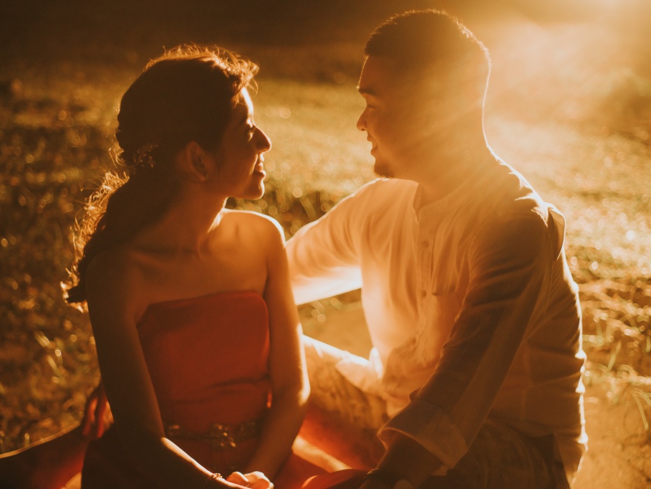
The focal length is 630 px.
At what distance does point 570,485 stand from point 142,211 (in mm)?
2120

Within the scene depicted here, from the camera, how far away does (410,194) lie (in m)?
2.88

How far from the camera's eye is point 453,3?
49.5 ft

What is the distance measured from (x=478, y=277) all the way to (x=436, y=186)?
54 centimetres

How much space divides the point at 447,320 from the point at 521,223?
0.53m

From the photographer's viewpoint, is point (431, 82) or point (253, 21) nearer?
point (431, 82)

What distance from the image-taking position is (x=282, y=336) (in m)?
2.74

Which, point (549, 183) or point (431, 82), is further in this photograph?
point (549, 183)

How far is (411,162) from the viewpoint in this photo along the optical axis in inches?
102

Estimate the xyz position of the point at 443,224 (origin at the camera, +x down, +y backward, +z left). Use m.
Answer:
(-0.08, -2.57, -0.48)

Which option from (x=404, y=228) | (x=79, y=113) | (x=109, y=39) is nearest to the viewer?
(x=404, y=228)

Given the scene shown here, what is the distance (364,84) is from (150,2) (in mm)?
23646

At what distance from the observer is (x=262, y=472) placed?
241cm

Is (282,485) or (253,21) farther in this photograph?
(253,21)

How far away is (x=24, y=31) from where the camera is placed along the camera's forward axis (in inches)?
752

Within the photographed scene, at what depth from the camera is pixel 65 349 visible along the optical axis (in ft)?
15.1

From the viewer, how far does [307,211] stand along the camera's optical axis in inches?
257

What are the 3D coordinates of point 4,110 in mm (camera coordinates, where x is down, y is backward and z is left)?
(-2315, -10706, 5531)

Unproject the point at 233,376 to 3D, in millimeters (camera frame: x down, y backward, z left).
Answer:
(555, -2621, 388)

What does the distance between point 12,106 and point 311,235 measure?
979 centimetres

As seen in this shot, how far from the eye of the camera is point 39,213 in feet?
21.8

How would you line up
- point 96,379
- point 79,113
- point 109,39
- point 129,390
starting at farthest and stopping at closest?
point 109,39, point 79,113, point 96,379, point 129,390

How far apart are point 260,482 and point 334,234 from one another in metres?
1.30
